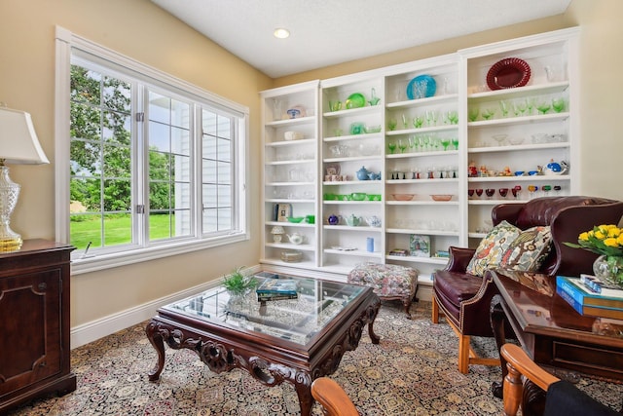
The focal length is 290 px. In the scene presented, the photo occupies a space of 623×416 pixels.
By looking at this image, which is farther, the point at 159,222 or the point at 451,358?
the point at 159,222

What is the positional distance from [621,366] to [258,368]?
52.6 inches

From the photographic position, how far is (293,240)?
416 centimetres

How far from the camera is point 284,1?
2.69 metres

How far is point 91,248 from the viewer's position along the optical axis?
2406mm

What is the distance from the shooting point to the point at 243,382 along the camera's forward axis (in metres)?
1.82

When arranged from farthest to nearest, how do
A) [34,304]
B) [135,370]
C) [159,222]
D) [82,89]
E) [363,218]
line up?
[363,218], [159,222], [82,89], [135,370], [34,304]

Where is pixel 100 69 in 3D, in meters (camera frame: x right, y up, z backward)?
(-1.75, 1.15, -2.43)

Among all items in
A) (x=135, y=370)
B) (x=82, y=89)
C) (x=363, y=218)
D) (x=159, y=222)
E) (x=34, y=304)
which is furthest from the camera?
(x=363, y=218)

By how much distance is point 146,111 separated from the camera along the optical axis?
9.08 ft

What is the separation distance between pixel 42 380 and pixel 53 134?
62.6 inches

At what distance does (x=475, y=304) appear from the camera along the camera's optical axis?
5.98 feet

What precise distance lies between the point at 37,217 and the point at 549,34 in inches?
178

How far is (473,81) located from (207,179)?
324 cm

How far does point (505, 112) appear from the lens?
307cm

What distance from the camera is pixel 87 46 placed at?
225 centimetres

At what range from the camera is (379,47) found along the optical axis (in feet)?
11.6

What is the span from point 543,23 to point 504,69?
0.54 m

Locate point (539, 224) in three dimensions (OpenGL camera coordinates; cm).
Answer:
(177, -13, -226)

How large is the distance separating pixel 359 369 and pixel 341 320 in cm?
56

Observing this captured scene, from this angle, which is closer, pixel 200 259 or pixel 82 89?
pixel 82 89

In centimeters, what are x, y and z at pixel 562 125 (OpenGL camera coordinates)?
(252, 83, -293)

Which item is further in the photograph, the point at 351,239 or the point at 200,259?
the point at 351,239
